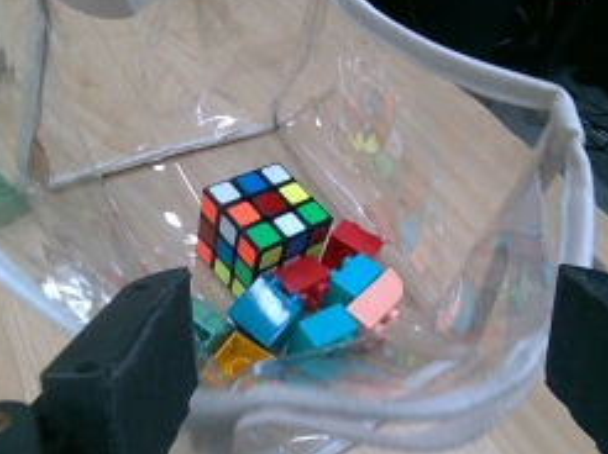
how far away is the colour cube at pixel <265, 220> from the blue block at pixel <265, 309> 5.0 centimetres.
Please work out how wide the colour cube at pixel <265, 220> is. 8.0 centimetres.
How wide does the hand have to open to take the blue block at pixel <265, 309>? 3.3 centimetres.
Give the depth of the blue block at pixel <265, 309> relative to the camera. 29.4 centimetres.
